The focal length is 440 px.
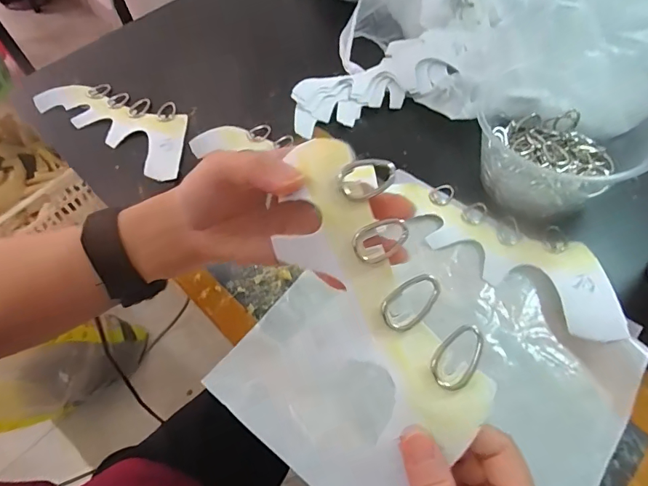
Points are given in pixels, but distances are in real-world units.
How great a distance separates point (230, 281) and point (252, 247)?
4.65 inches

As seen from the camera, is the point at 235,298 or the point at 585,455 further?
the point at 235,298

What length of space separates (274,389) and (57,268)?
18.0 centimetres

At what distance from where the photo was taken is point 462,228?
40.2 centimetres

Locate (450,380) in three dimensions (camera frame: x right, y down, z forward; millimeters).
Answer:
(63, 68, 218)

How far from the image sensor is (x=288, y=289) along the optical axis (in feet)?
1.237

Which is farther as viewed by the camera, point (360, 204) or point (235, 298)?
point (235, 298)

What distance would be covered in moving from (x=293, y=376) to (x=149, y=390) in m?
0.883

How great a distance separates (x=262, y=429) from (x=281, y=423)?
14mm

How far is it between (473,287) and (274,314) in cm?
17.0

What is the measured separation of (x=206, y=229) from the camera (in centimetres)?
27.2

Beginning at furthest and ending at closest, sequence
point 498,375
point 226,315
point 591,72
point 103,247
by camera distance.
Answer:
point 591,72 → point 226,315 → point 498,375 → point 103,247

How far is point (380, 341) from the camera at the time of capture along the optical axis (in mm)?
223

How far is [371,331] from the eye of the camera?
8.82 inches

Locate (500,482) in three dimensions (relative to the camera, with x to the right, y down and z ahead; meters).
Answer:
(0.083, 0.113, 0.207)

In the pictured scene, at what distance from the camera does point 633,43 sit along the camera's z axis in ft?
1.384

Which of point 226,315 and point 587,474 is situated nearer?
point 587,474

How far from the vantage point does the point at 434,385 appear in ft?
0.716

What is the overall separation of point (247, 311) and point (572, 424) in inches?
10.16

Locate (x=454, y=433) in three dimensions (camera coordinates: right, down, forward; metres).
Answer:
(0.064, 0.094, 0.216)

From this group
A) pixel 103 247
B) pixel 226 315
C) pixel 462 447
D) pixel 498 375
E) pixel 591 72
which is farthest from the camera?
pixel 591 72

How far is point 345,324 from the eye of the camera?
354 millimetres

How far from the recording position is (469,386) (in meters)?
0.216
